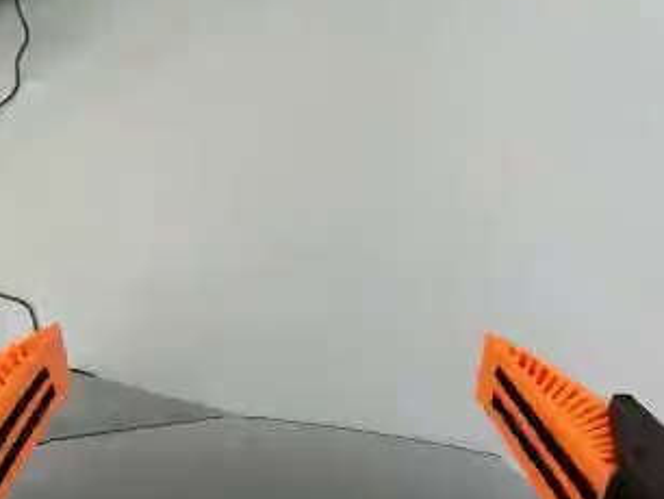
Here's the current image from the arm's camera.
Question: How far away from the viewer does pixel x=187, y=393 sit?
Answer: 1.008 m.

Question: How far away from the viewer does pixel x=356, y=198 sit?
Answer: 1.066 m.

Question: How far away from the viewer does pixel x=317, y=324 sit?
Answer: 1.011 m.

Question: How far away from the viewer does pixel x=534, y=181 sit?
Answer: 1.024 m.

